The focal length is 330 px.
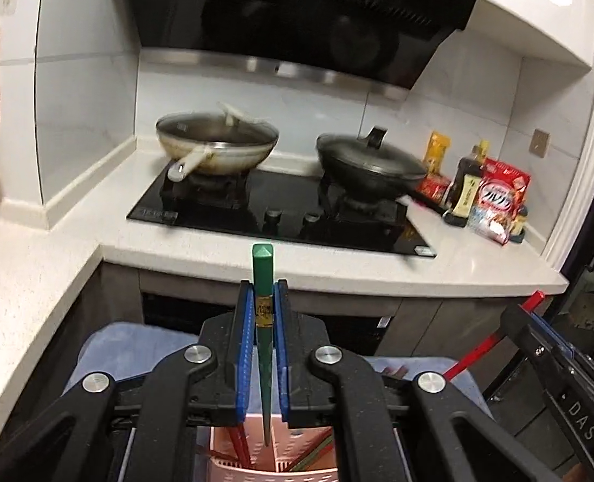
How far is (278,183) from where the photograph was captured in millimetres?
1015

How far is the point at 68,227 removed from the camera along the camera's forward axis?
59.7cm

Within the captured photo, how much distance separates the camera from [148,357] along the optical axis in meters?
0.471

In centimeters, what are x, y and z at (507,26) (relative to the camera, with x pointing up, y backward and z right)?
(60.7, -69.6, 65.9)

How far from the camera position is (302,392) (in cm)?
7.7

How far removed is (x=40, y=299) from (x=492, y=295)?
0.999 metres

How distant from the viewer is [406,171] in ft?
2.562

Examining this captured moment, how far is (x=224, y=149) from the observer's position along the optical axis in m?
0.712

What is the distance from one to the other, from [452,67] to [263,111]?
0.724 meters

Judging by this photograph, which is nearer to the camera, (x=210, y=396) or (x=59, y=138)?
(x=210, y=396)

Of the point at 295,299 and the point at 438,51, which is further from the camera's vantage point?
the point at 438,51

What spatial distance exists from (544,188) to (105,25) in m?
1.474

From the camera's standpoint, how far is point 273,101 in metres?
1.038

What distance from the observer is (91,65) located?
0.613 meters

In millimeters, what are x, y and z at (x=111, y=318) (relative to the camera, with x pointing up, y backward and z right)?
(-204, -715, -448)

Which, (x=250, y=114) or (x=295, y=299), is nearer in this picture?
(x=295, y=299)

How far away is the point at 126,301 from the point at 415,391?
752 millimetres
